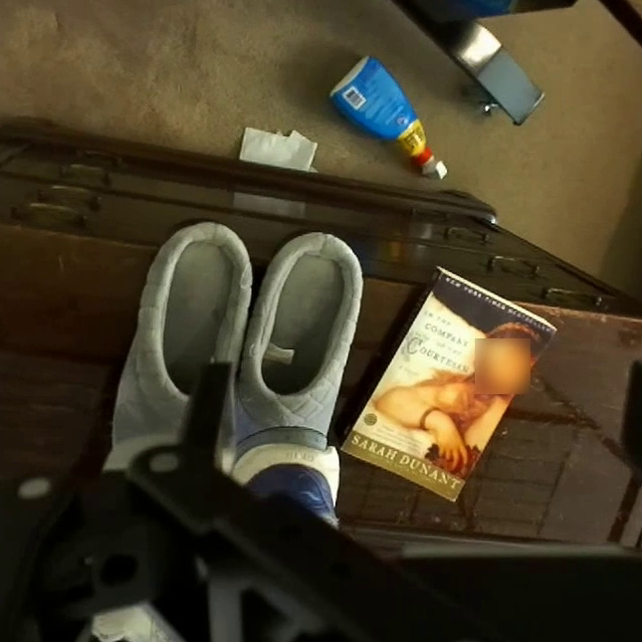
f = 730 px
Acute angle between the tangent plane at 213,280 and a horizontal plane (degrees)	1
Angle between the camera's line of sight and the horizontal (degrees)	65
